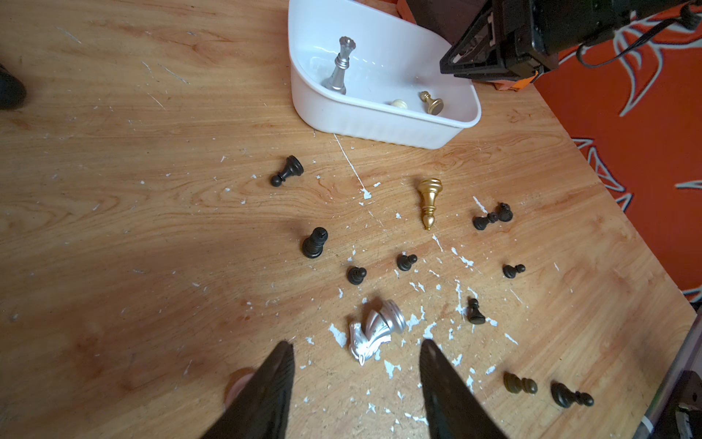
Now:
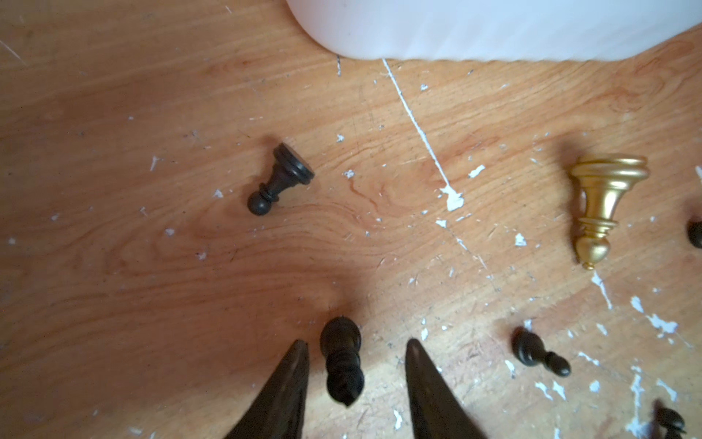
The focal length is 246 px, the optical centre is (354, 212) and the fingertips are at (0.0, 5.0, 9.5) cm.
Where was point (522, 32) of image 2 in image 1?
[390, 130]
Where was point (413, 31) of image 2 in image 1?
[347, 124]
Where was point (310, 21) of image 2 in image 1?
[303, 114]
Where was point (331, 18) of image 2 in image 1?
[313, 114]
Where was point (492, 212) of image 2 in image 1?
[384, 202]
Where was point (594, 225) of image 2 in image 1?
[427, 208]
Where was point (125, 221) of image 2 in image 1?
[204, 181]
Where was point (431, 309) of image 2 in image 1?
[357, 241]
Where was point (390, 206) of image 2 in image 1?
[337, 193]
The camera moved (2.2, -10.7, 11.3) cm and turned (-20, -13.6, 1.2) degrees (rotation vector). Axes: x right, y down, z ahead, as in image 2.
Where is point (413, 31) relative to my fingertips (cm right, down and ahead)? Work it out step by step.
In image 1: (347, 124)
Lens distortion: small, but non-square pixels can throw off triangulation
Depth by eye ≈ 10.8 cm
Right of the camera ≈ 2.6 cm
Down from the camera ≈ -7.4 cm
From the fingertips = (right, down, depth) − fingertips = (2.6, -7.4, 10.8) − (0.0, 5.0, 9.5) = (2.6, -12.4, 1.3) cm
Between the fingers? no
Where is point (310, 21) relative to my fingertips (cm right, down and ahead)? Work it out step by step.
In image 1: (303, 114)
Lens distortion: small
With the camera's turn undone = (303, 114) rotated by (20, 13.6, -1.2) degrees = (354, -2)
Shift in x = 354 − 310 = 44 px
Pixels from centre = 354 − 354 = 0 px
Depth = (focal length × move right − pixels from centre × move ahead) / shift = (246 × 2.2 − 0 × 11.3) / 44 = (541.2 − 0) / 44 = 541.2 / 44 = 12.3 cm
Right of the camera ≈ -2.2 cm
Down from the camera ≈ -8.9 cm
From the fingertips = (right, down, depth) − fingertips = (-2.2, -8.9, 12.3) − (0.0, 5.0, 9.5) = (-2.2, -13.9, 2.8) cm
Between the fingers? no
